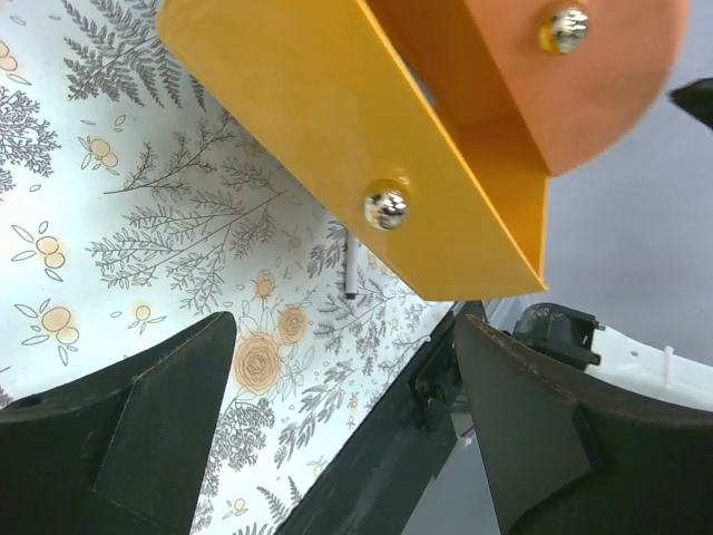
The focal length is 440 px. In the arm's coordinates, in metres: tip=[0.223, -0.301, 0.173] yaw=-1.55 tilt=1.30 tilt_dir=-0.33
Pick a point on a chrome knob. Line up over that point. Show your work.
Chrome knob: at (384, 206)
Where the gripper would land: (133, 346)
Error right in the picture ≈ 0.035 m
Error up in the picture ≈ 0.057 m
Picture right, in the arm's axes = (cos(yaw), sin(yaw)) = (cos(-1.55), sin(-1.55)) = (0.021, -1.000)
Picture up, in the arm's axes = (-sin(yaw), cos(yaw)) = (1.000, 0.021)
Move = error right × picture right + error up × picture up = 0.035 × (0.021, -1.000) + 0.057 × (1.000, 0.021) = (0.058, -0.034) m
Goal = tip + move = (0.223, -0.301) + (0.058, -0.034) = (0.281, -0.335) m
Distance to move = √(0.058² + (-0.034)²) = 0.067 m
Lined up to begin with (within 0.02 m)? 0.067 ≥ 0.02, so no
